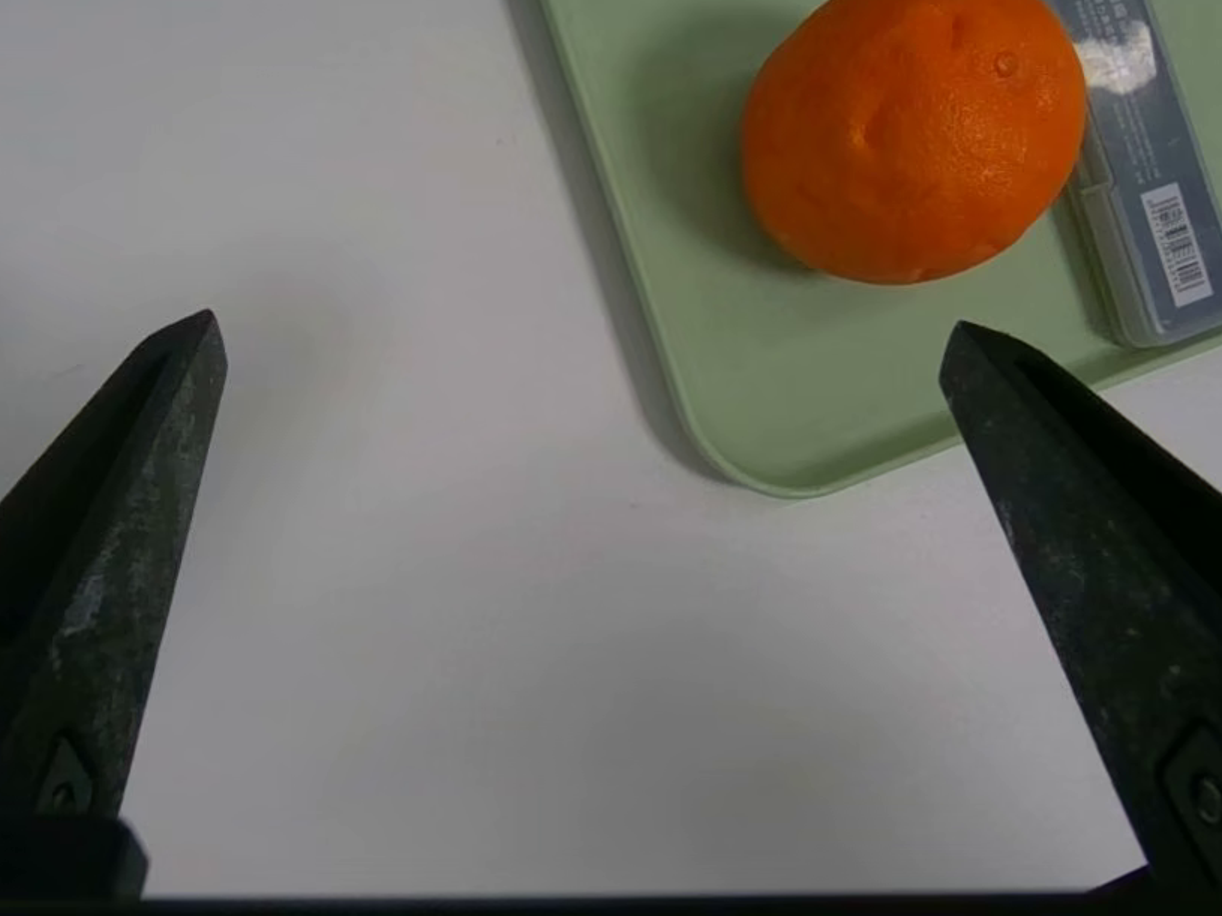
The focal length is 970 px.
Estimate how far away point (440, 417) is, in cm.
25.7
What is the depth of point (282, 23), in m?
0.255
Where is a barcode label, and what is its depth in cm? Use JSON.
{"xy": [1185, 269], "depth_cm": 27.1}
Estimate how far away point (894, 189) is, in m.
0.210
